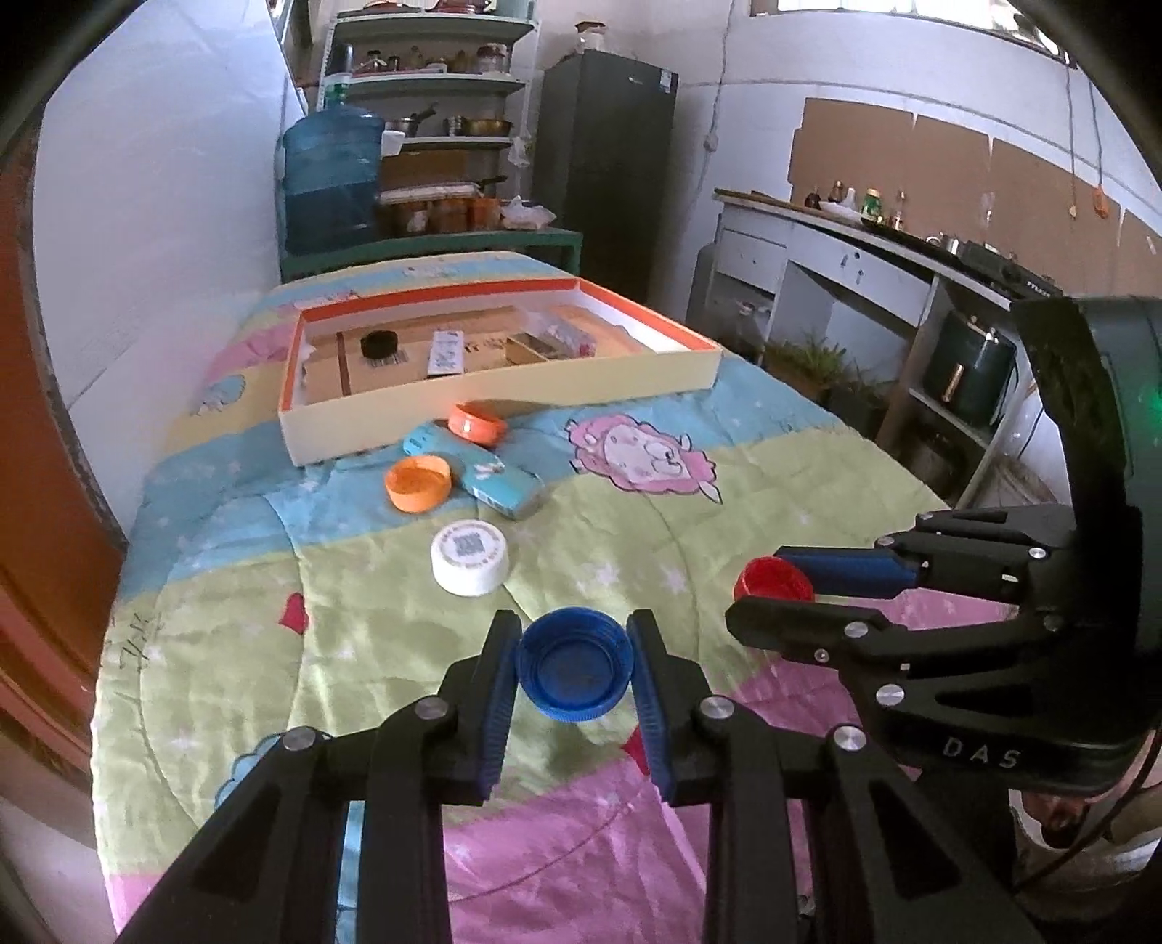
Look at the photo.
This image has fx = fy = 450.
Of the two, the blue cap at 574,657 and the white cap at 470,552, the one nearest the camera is the blue cap.
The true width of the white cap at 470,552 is 2.8 centimetres.
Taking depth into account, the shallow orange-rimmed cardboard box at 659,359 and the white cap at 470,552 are 19.4 centimetres apart.
